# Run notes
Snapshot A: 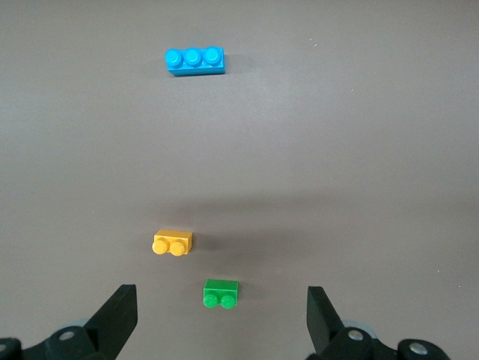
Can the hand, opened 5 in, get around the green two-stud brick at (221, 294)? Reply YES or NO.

YES.

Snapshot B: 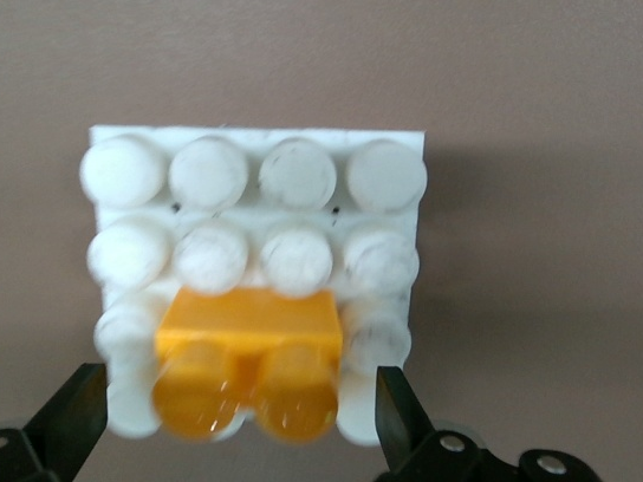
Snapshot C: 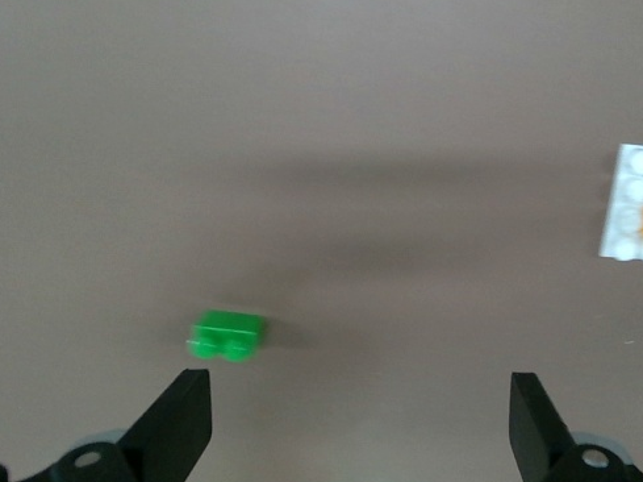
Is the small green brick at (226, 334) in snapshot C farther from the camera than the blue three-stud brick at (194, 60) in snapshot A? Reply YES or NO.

YES.

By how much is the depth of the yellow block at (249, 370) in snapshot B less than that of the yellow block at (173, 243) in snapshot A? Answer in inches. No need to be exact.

14

